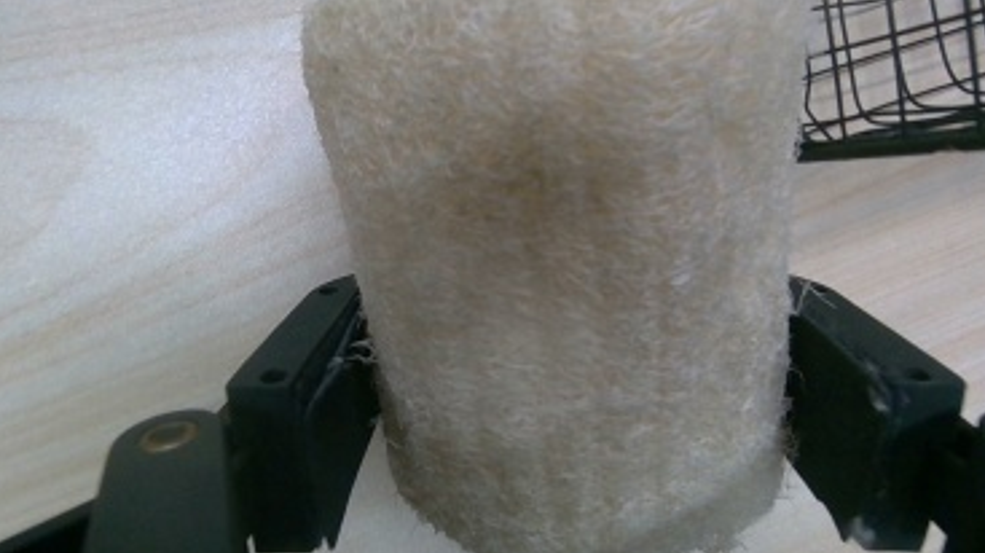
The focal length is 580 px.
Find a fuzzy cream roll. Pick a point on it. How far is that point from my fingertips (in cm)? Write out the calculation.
Where the fingertips would meet: pixel (559, 312), depth ~ 11.4 cm
Fuzzy cream roll: pixel (559, 245), depth ~ 5.1 cm
Ahead = object depth - fingertip depth = 5.1 - 11.4 = -6.3 cm
Right of the fingertips ~ -0.5 cm
Down from the fingertips ~ -1.0 cm
Straight-line distance = sqrt(ahead**2 + right**2 + down**2) = sqrt((-6.3)**2 + (-0.5)**2 + (-1.0)**2) = 6.4 cm
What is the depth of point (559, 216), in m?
0.050
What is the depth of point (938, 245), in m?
0.147
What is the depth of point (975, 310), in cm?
15.3
